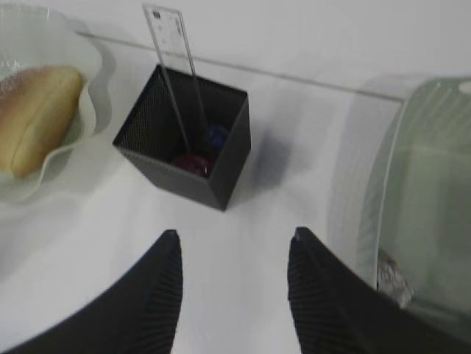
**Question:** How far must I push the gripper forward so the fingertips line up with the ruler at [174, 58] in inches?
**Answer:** Around 6.5 inches to go.

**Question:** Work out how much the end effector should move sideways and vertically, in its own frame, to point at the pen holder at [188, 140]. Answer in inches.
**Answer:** Move 1.5 inches to the left and 1.9 inches down.

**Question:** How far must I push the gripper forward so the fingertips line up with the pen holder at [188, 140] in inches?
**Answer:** Around 8.7 inches to go.

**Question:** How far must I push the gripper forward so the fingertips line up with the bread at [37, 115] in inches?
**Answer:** Around 8.3 inches to go.

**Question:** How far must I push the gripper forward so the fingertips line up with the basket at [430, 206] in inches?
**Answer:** Around 6.8 inches to go.

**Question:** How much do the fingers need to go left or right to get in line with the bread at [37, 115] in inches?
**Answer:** 6.6 inches to the left or so.

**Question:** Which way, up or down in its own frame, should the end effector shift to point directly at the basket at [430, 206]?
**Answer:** In the gripper's frame, the vertical direction toward the basket at [430, 206] is down.

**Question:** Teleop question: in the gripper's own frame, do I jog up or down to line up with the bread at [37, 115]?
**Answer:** In the gripper's own frame, pointing straight at the bread at [37, 115] requires the gripper to move down.

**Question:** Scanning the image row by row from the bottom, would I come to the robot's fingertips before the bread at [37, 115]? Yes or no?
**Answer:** Yes.

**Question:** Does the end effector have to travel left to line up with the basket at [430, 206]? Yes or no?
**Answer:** no

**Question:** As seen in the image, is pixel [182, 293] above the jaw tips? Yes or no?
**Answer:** No.

